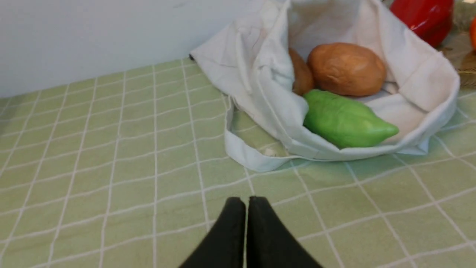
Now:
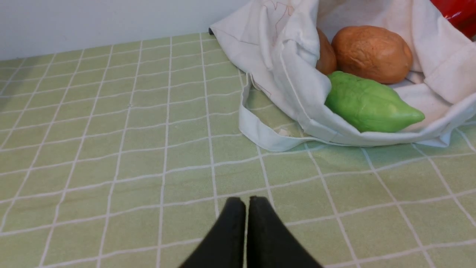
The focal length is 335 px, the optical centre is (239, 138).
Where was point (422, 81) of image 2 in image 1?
[397, 91]
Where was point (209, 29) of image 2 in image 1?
[190, 55]
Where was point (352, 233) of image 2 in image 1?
[341, 247]
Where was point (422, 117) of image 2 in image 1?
[396, 130]
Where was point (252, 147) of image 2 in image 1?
[240, 169]
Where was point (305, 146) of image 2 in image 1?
[291, 164]
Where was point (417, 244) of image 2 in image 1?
[404, 254]
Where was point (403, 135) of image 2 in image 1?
[381, 148]
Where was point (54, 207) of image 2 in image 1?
[48, 246]
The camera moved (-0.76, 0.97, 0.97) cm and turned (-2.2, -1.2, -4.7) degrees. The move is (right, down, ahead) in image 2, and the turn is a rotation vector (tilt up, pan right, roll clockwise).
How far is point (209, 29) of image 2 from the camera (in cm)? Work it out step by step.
Same point in image 1: (190, 55)
Lens distortion: small
With the camera's turn undone = (190, 55) rotated by (2.2, 1.2, 4.7) degrees = (204, 38)
Parallax in y = 38 - 29 = 9 px, too small to triangulate
Depth by eye ≈ 52.4 cm
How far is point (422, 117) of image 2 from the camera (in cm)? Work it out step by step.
Same point in image 1: (396, 130)
Lens distortion: small
With the camera's turn undone = (396, 130) rotated by (2.2, 1.2, 4.7) degrees = (405, 130)
Parallax in x = 405 - 422 = -17 px
Pixels from centre = 405 - 239 = 166 px
Depth = (focal length × move right - pixels from centre × move ahead) / parallax = (335 × (-0.76) - 166 × 0.97) / (-17) = (-254.6 - 161.02) / (-17) = -415.62 / (-17) = 24.4 cm
